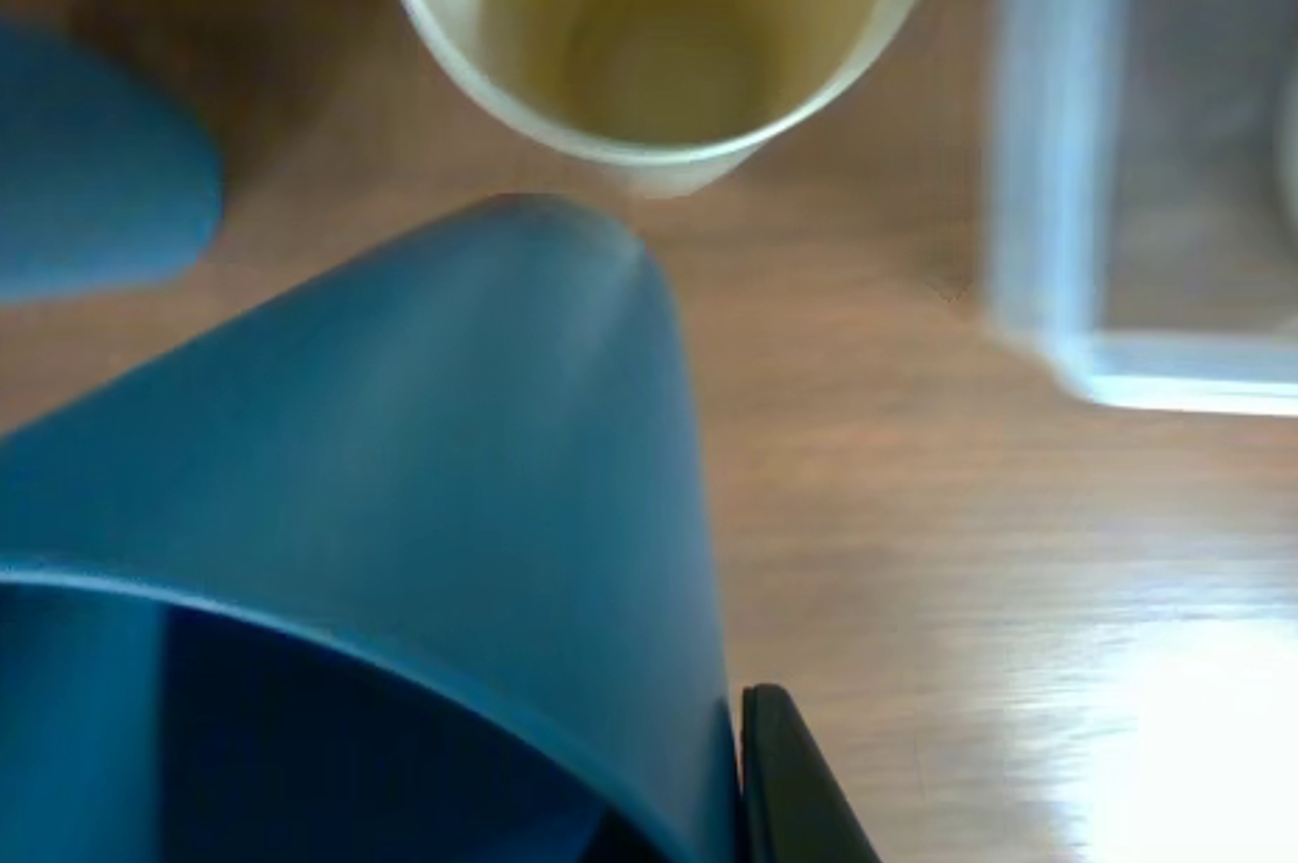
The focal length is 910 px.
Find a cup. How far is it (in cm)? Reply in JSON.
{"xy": [651, 29], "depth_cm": 31.5}
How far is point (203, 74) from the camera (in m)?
0.309
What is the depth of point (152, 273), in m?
0.300
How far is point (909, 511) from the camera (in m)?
0.347
